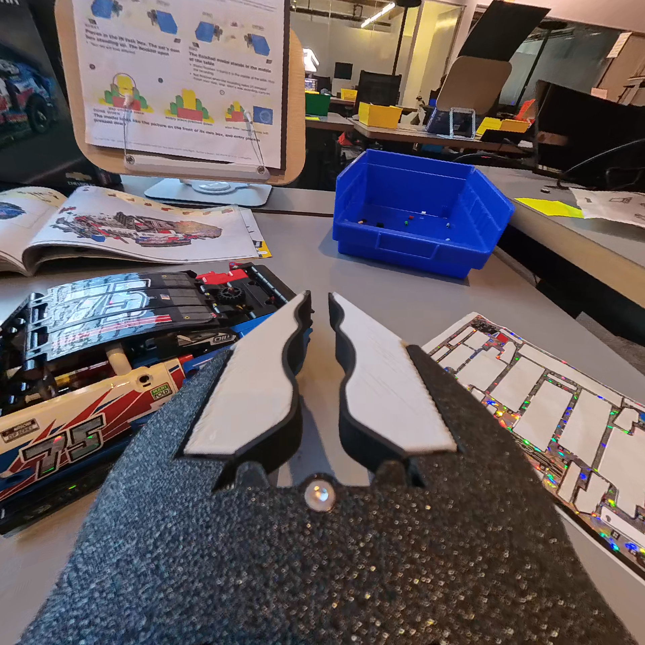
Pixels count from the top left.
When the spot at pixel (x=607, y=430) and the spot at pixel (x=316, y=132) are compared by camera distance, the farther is the spot at pixel (x=316, y=132).
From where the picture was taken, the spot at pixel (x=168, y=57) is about four hundred millimetres away.
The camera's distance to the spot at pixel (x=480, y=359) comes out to two hundred sixty-one millimetres.
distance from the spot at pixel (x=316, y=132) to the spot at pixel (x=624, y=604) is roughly one thousand nine hundred ninety millimetres
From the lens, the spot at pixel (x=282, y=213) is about five hundred fourteen millimetres away.
